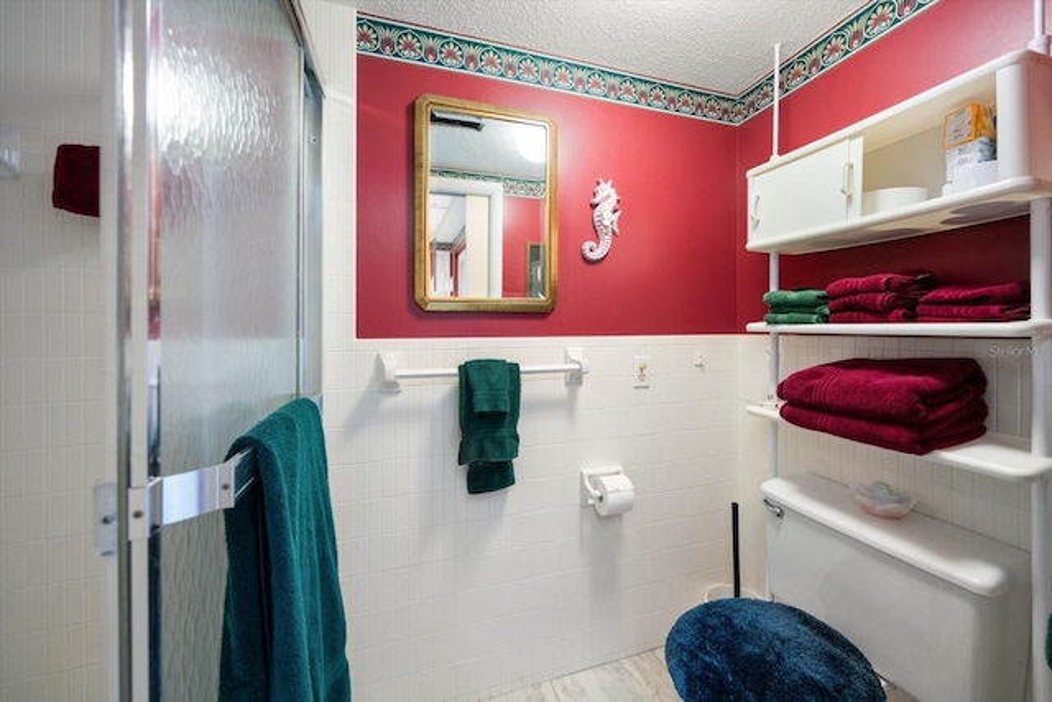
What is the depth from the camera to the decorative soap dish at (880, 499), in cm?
112.8
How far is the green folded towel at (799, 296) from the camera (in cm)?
125.7
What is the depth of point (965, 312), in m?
0.923
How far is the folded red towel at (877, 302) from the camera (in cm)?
105.8
